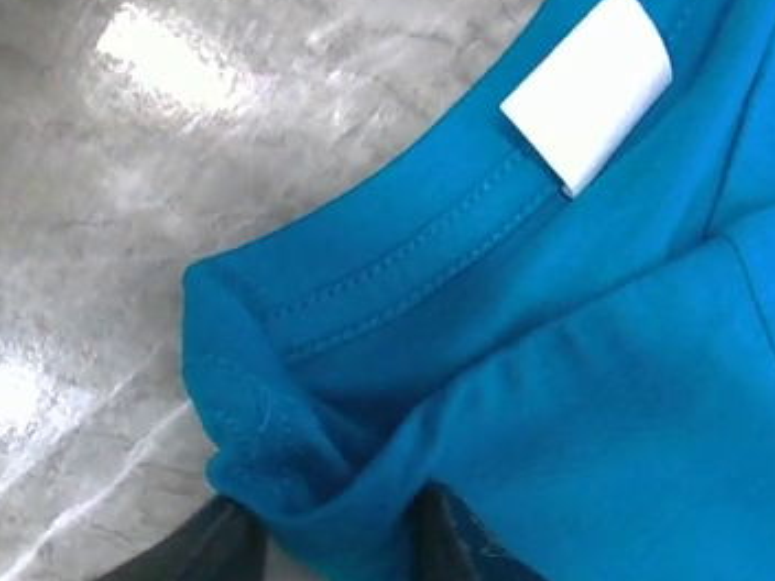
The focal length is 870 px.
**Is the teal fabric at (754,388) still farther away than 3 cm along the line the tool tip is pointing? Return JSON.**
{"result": false}

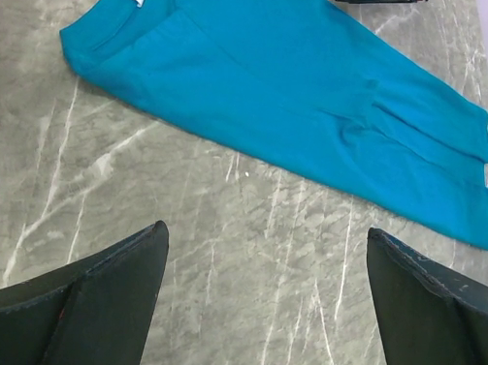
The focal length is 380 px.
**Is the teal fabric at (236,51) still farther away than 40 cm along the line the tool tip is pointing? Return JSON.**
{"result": false}

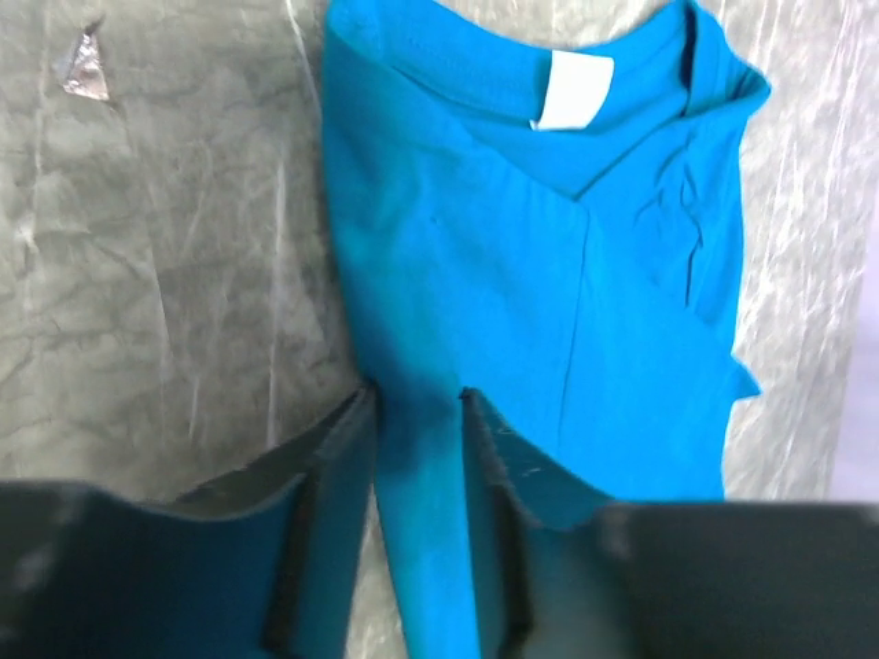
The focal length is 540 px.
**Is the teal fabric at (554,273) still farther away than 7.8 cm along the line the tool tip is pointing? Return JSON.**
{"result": false}

